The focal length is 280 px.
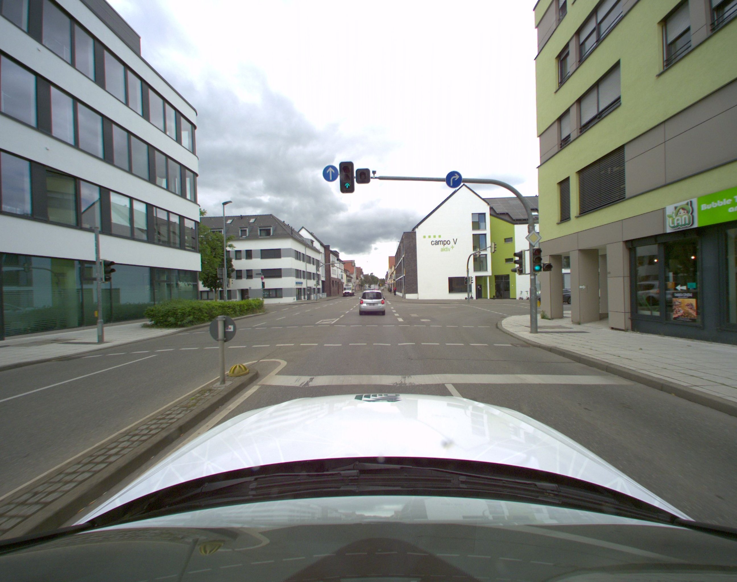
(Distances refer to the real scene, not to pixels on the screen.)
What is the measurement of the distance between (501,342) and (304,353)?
5707 mm

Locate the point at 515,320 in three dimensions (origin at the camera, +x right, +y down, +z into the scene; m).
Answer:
(6.84, 1.47, 13.32)

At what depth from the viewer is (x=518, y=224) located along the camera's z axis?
127 ft

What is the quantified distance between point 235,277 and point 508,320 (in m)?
36.8

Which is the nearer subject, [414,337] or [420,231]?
[414,337]

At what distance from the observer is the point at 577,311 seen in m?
12.0

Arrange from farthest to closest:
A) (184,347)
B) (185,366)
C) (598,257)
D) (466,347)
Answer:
(598,257) → (184,347) → (466,347) → (185,366)

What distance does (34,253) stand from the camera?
10952 mm

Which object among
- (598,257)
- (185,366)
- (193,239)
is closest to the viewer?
(185,366)

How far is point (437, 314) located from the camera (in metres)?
17.8

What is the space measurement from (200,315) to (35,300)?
46291 millimetres

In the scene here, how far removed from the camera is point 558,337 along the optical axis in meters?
8.60

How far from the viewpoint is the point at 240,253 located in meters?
38.3

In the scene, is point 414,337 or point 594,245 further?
point 594,245

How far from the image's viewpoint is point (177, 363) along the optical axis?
648 cm

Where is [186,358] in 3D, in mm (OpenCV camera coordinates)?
(-4802, 1744, 7092)

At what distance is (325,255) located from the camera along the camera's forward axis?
202ft

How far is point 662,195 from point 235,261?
136ft

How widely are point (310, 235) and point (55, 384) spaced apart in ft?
176

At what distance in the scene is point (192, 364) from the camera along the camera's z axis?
6.35 m

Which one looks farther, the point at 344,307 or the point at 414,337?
the point at 344,307

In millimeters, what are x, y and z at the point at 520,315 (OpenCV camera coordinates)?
(8387, 1465, 15732)

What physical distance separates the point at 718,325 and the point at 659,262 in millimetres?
2283
